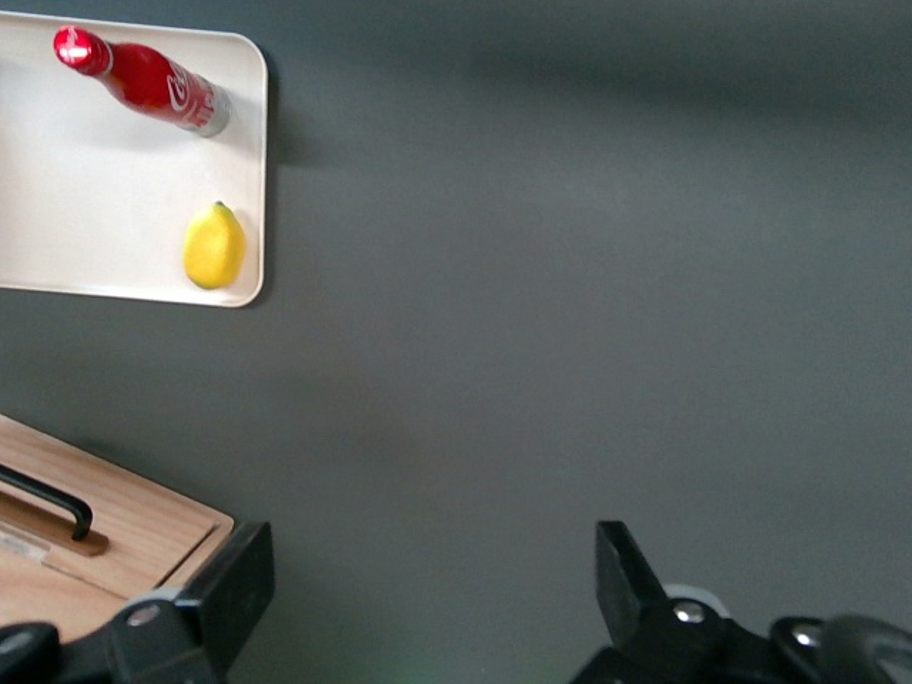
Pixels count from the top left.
Toward the bottle, the lemon must move in the image in this vertical direction: up.
To sit at the horizontal centre of the frame, the bottle should move right.
